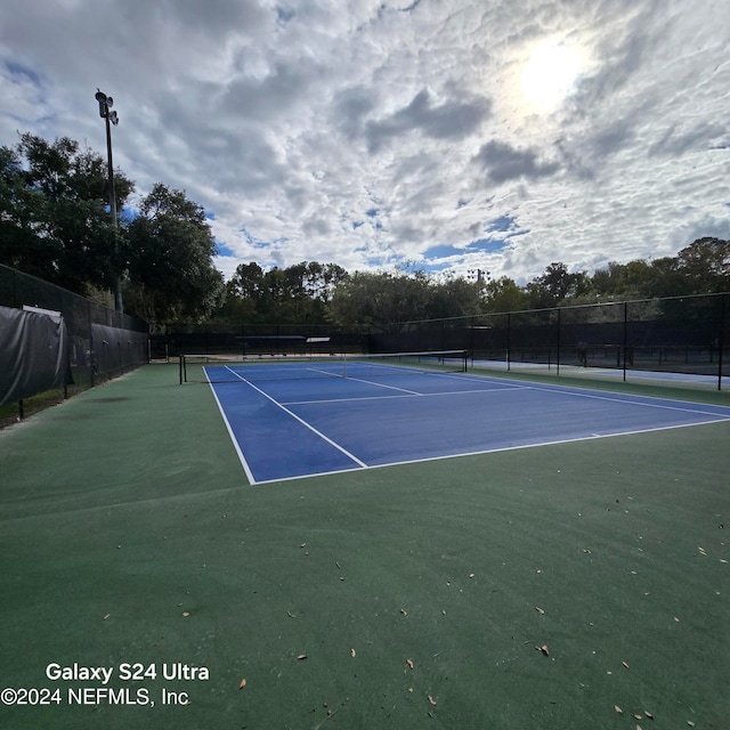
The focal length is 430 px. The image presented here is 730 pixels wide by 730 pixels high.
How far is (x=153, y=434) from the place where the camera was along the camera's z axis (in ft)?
22.7

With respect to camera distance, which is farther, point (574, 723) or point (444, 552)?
point (444, 552)

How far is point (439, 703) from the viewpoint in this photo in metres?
1.79

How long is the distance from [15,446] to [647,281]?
153 ft

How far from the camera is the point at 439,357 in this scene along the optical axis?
24.8 meters

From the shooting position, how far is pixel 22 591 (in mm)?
2574

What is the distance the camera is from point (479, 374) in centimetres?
1717

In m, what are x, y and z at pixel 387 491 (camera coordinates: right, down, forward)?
(0.22, 1.24, 4.23)

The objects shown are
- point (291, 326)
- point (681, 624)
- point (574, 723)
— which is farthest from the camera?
point (291, 326)

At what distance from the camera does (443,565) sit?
2.87 meters

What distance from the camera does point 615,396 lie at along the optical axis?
10789mm

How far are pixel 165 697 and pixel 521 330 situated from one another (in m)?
20.3

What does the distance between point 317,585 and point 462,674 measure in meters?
1.02

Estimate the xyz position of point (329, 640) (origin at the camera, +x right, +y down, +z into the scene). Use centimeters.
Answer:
(-18, 139, 217)

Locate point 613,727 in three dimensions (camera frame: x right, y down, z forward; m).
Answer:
(0.98, 1.42, 1.69)

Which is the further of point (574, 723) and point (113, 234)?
point (113, 234)

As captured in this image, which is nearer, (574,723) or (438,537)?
(574,723)

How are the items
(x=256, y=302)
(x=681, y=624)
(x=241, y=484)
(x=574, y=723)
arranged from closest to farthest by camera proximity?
1. (x=574, y=723)
2. (x=681, y=624)
3. (x=241, y=484)
4. (x=256, y=302)

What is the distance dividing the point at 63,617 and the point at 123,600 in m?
0.29

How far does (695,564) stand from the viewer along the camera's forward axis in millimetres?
2848

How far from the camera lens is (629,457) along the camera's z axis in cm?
529

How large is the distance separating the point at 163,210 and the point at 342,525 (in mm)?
31143

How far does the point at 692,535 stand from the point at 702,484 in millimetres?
1455
